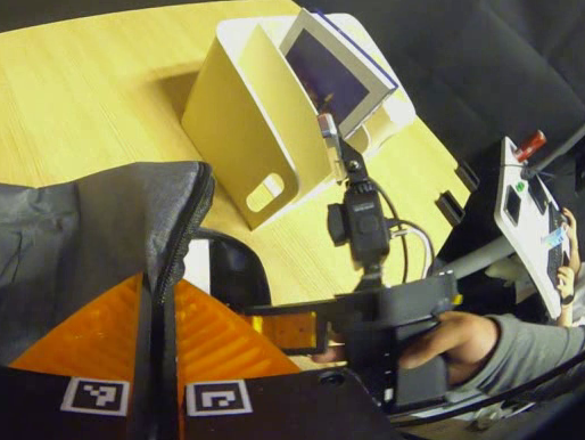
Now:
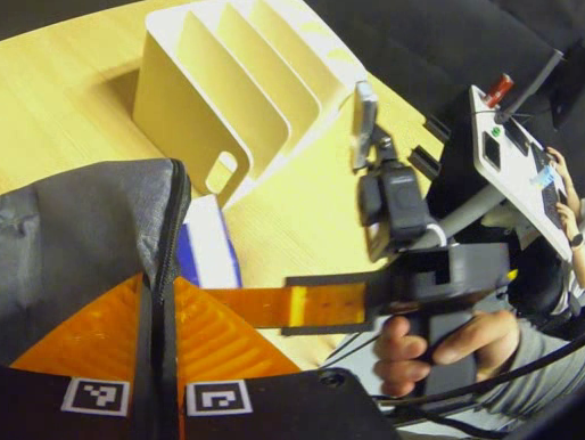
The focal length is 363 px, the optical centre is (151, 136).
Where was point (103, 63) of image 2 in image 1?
[157, 61]
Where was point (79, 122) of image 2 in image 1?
[126, 118]
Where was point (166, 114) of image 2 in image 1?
[220, 126]
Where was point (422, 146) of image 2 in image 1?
[451, 191]
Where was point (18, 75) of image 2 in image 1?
[71, 61]
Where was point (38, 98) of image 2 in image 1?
[88, 87]
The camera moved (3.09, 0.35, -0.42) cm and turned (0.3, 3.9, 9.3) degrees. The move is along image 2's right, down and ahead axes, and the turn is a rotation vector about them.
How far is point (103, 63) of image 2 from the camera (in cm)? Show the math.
In image 1: (157, 61)
Lens distortion: too large to triangulate
Depth ≈ 64.2 cm
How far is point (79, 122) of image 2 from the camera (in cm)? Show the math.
In image 1: (126, 118)
Lens distortion: small
With the camera's turn undone = (126, 118) rotated by (-0.3, -3.9, -9.3) degrees = (99, 126)
Shift in x = 99 − 79 = 20 px
Pixels from centre = 99 − 151 = -52 px
Depth = (focal length × move right − pixels from centre × move ahead) / shift = (363 × 3.09 − (-52) × (-0.42)) / 20 = (1121.67 − 21.84) / 20 = 1099.83 / 20 = 55.0 cm
